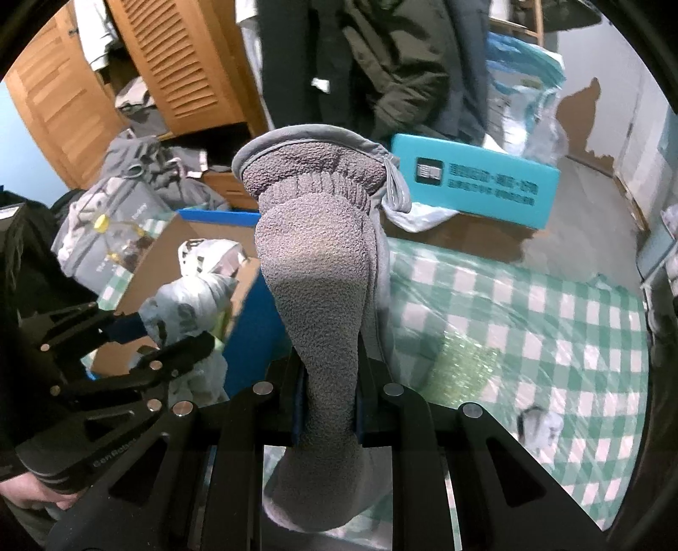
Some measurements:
further back: the surface at column 137, row 359 or the surface at column 441, row 208 = the surface at column 441, row 208
distance camera to the surface at column 352, row 252 = 0.10 metres
the surface at column 256, row 343 camera range = 0.27 metres
the surface at column 540, row 194 depth (from camera) = 0.36 metres
